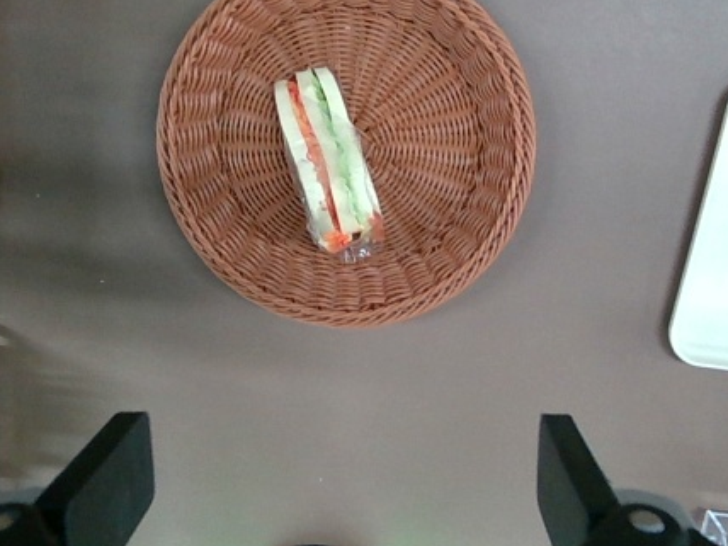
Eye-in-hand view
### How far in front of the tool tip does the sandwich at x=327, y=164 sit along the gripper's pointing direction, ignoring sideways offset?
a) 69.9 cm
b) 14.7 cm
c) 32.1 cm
c

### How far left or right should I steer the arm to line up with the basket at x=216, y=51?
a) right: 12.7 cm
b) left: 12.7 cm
b

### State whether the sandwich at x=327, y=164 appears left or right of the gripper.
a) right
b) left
b

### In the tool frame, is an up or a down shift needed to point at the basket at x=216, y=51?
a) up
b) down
a

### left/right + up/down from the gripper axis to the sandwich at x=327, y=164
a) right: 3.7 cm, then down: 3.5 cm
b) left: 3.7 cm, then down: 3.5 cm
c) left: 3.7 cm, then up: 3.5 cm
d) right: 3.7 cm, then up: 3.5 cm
c

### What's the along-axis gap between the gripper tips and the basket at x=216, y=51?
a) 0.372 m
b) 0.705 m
a

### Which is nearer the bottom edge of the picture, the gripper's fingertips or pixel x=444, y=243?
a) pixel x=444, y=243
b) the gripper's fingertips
b

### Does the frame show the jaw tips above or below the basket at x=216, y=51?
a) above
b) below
b

